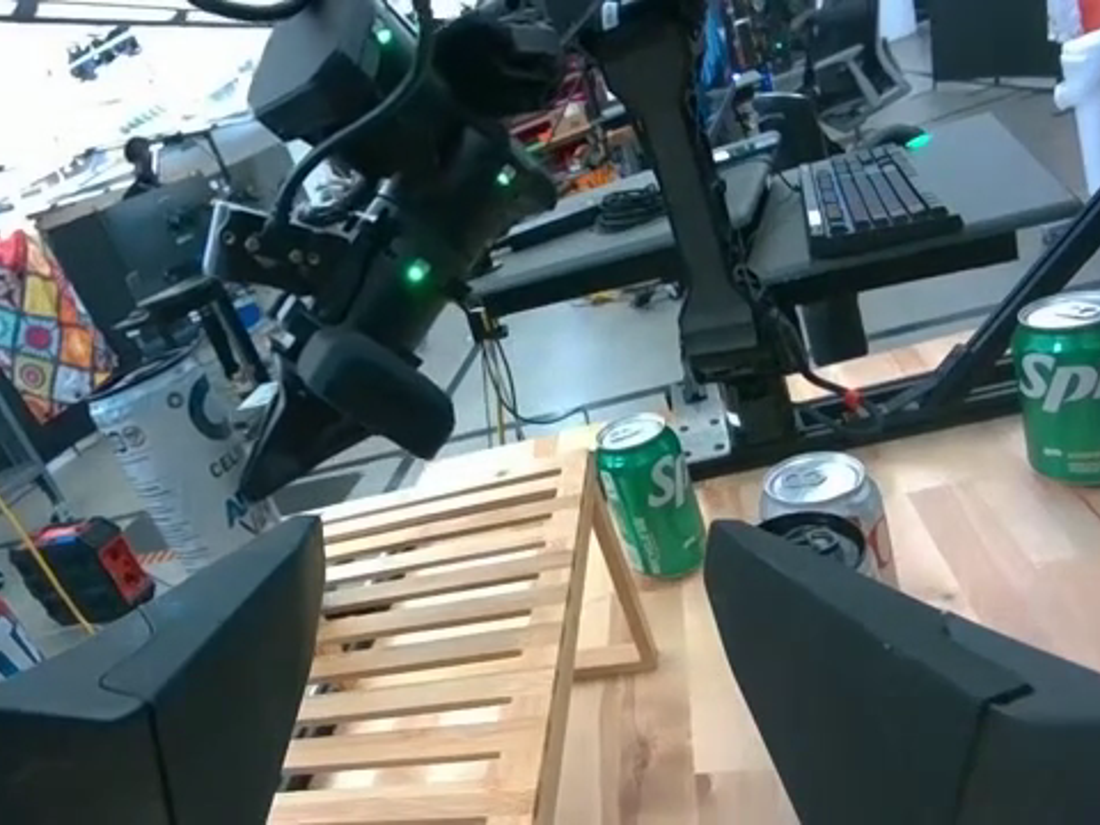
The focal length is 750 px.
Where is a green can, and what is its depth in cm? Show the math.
Location: (1075, 342)
Edges: (1071, 295), (1092, 484)
Size in the image = sqrt((1092 - 1071)^2 + (484 - 295)^2) = 190 px
True size ≈ 12.9 cm
Depth = focal length * true size / size in the image = 750 * 12.9 / 190 = 50.9 cm
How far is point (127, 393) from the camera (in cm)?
37.1
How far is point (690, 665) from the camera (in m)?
0.50
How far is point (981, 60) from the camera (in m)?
4.07
